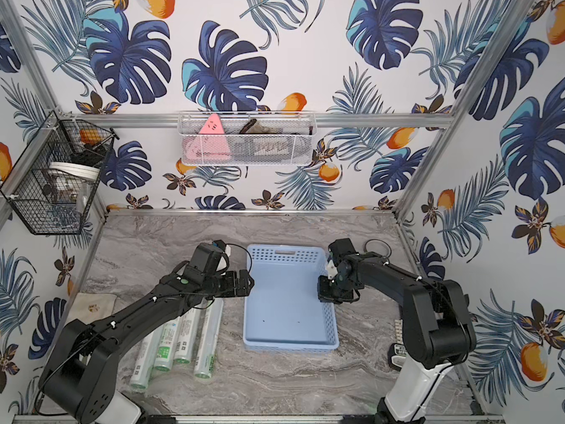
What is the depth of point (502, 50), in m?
0.789
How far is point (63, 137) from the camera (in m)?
0.946
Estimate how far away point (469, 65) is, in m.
0.845
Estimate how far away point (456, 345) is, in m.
0.509
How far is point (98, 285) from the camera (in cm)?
103.3
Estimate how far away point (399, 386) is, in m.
0.629
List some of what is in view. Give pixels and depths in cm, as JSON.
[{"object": "white bowl in basket", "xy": [84, 170], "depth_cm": 81.4}, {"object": "pink triangular item", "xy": [213, 124], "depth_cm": 90.0}, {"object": "brown brush in basket", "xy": [252, 127], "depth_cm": 92.3}]
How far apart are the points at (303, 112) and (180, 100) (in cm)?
37.0
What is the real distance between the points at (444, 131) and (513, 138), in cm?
22.7
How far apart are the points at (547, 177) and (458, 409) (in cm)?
58.5
